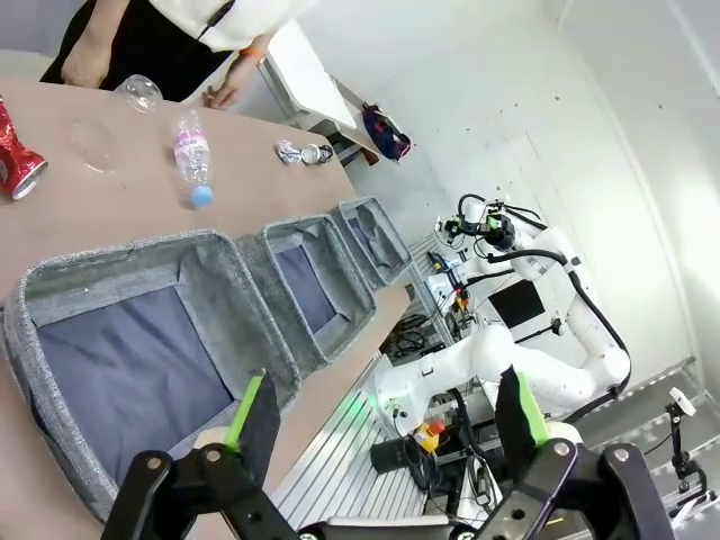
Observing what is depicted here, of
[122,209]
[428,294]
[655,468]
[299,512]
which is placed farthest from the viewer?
[655,468]

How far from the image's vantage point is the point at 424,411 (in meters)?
1.09

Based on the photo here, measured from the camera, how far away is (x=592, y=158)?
128.91 inches

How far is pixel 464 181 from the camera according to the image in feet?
12.27

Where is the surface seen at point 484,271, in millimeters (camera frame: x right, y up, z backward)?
(626, 24, -2070)

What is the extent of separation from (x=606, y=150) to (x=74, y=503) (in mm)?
4106

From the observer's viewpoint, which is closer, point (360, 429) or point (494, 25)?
point (360, 429)

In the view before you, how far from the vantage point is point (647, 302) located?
3337 mm

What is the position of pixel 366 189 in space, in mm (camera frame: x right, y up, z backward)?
(20, 875, -4065)

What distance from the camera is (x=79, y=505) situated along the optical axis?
0.24 m

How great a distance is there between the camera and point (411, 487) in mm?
1030

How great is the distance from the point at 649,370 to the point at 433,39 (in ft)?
12.94

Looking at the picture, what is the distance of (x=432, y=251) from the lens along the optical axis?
2668 millimetres

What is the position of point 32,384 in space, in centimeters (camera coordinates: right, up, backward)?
(-24.1, -7.8, -21.8)

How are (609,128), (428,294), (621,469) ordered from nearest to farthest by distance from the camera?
(621,469) < (428,294) < (609,128)

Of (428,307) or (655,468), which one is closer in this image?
(428,307)

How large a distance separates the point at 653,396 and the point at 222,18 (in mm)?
4480

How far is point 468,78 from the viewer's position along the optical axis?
3502 millimetres

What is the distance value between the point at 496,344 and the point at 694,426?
3191mm

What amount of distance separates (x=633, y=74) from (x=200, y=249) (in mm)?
3203

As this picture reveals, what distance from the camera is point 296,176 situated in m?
0.93

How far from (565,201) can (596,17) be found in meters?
1.73

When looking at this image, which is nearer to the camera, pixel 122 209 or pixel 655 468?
pixel 122 209
